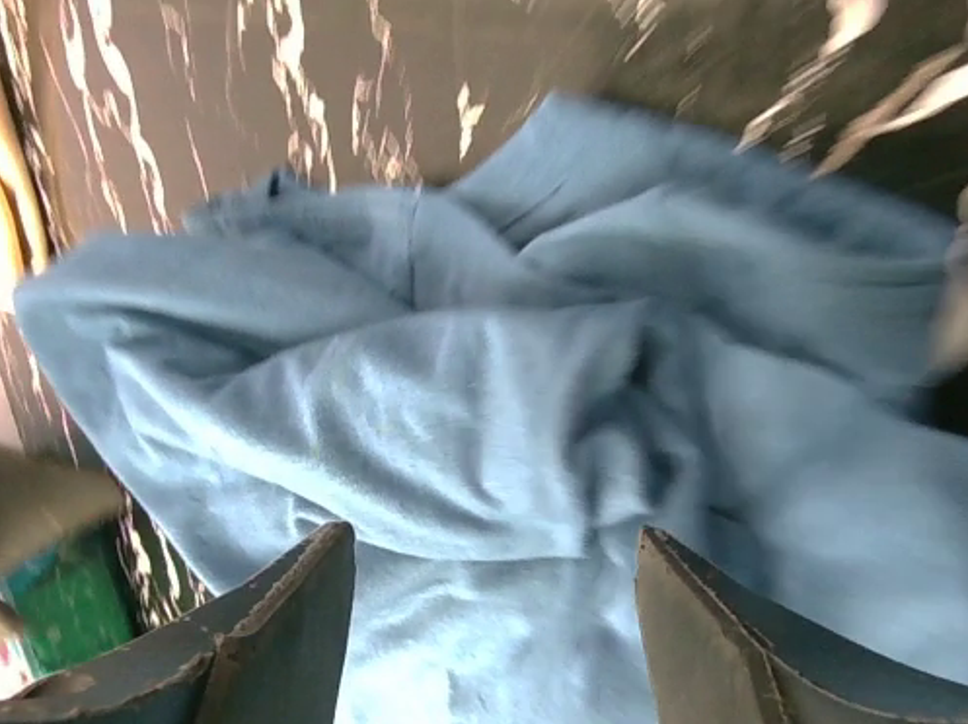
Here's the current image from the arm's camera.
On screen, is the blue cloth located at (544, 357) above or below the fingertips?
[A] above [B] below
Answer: A
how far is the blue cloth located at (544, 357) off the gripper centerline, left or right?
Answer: right 1.2 cm
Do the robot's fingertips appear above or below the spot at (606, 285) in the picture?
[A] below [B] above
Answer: A
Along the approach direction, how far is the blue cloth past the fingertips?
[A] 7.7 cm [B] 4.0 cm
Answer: B
